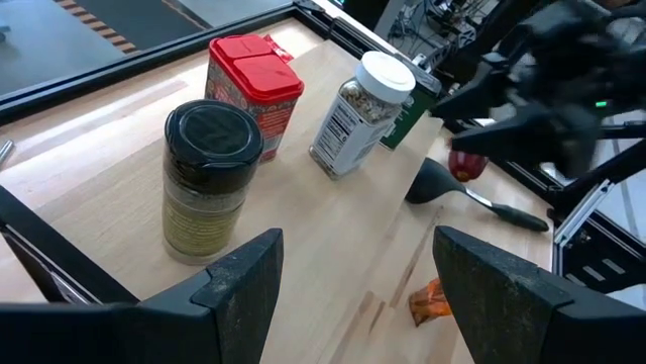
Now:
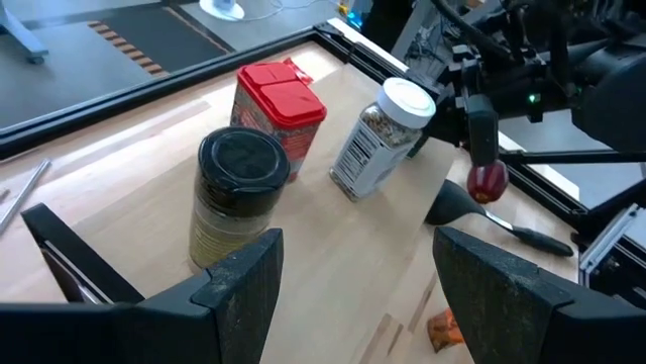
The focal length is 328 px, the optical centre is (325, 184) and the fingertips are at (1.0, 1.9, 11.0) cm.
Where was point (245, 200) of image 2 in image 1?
[217, 176]
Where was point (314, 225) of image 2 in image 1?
[294, 204]
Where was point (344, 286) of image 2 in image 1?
[325, 265]
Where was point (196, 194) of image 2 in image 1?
[165, 172]
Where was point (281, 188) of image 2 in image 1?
[254, 164]
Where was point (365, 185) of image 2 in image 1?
[345, 163]
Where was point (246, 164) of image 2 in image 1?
[217, 138]
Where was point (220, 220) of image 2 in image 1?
[192, 198]
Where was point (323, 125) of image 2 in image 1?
[301, 101]
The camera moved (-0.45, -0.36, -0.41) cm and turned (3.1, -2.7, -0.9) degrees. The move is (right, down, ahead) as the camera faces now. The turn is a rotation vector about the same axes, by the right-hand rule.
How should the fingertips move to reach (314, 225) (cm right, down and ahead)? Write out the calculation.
In image 1: (294, 204)
Lens distortion: small
Without the rotation = (294, 204) rotated by (-3.1, 2.7, 0.9) degrees = (309, 221)
Disparity in x = 309 - 314 = -5 px, too small to triangulate
Depth: about 27.4 cm
Right of the camera = (x - centre x) * depth / focal length = (314 - 325) * 27.4 / 328 = -0.9 cm
Down from the camera = (y - centre y) * depth / focal length = (225 - 184) * 27.4 / 328 = 3.4 cm
From the fingertips = (right, down, depth) - fingertips = (-0.9, 3.4, 27.4) - (1.0, 1.9, 11.0) = (-1.9, 1.5, 16.4) cm
Is that point where the fingertips would close? no
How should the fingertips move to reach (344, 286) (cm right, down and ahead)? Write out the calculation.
In image 1: (325, 265)
Lens distortion: small
Without the rotation = (325, 265) rotated by (-3.1, 2.7, 0.9) degrees = (339, 284)
Disparity in x = 339 - 344 = -5 px, too small to triangulate
Depth: about 25.0 cm
Right of the camera = (x - centre x) * depth / focal length = (344 - 325) * 25.0 / 328 = 1.4 cm
Down from the camera = (y - centre y) * depth / focal length = (286 - 184) * 25.0 / 328 = 7.8 cm
From the fingertips = (right, down, depth) - fingertips = (1.4, 7.8, 25.0) - (1.0, 1.9, 11.0) = (0.4, 5.9, 14.0) cm
Is that point where the fingertips would close? no
